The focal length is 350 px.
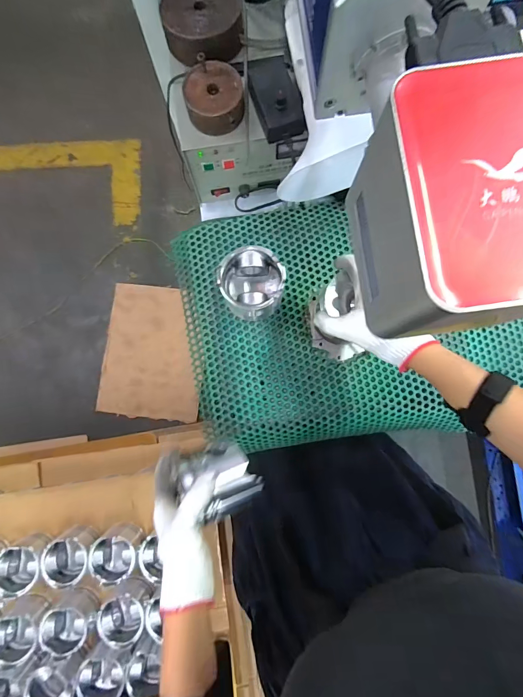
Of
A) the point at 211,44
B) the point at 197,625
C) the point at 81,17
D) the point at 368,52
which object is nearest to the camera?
the point at 368,52

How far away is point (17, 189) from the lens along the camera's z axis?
5.119 ft

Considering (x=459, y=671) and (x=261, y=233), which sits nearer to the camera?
(x=459, y=671)

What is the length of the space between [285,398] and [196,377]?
5.63 inches

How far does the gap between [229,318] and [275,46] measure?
37.2 centimetres

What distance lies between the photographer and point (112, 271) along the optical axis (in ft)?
4.43

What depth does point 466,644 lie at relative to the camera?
0.20 m

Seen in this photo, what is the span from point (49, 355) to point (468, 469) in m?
1.60

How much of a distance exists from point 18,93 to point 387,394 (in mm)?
1799

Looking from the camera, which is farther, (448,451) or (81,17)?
(81,17)

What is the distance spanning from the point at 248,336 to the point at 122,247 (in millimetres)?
1003

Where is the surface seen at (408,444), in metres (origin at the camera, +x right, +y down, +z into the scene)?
(0.557, 0.366, 1.344)

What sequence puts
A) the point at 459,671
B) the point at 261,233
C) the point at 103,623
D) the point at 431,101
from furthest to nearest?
the point at 103,623 > the point at 261,233 > the point at 459,671 > the point at 431,101

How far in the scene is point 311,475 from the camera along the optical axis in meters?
0.58

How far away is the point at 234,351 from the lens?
21.81 inches

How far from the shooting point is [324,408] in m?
0.54

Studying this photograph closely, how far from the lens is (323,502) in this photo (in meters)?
0.50

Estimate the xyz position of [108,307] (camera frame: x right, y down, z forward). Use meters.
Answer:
(-0.596, -0.159, 1.382)

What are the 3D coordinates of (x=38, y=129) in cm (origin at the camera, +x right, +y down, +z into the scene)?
(-87.4, -85.6, 138.6)

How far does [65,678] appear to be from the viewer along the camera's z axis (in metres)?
0.69

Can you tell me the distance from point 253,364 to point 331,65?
379 millimetres

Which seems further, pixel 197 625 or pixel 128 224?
pixel 128 224

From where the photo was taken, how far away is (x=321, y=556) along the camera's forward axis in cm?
41.7
